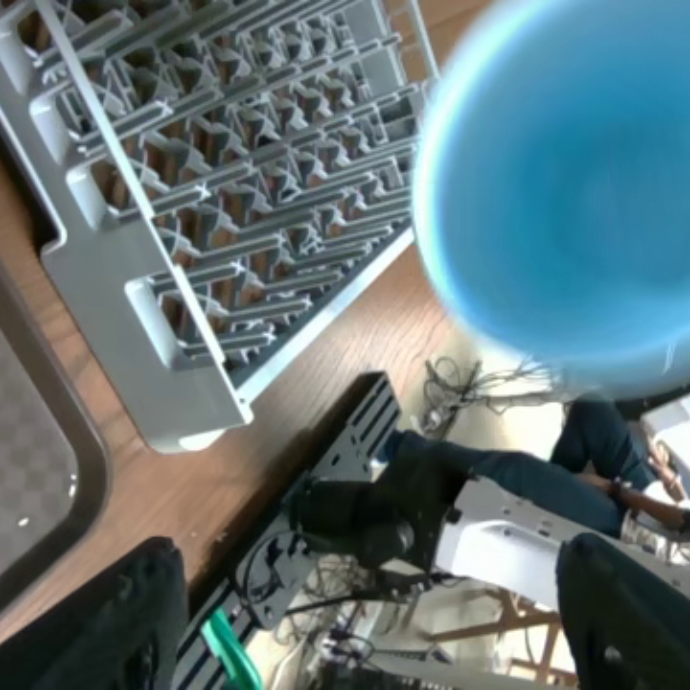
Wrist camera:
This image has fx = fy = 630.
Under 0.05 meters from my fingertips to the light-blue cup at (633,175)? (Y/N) N.
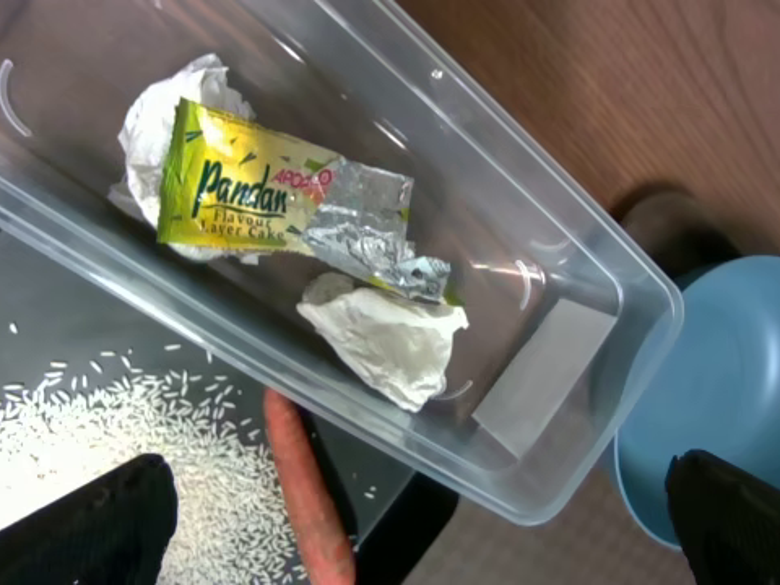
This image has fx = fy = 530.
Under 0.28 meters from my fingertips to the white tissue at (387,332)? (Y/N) Y.
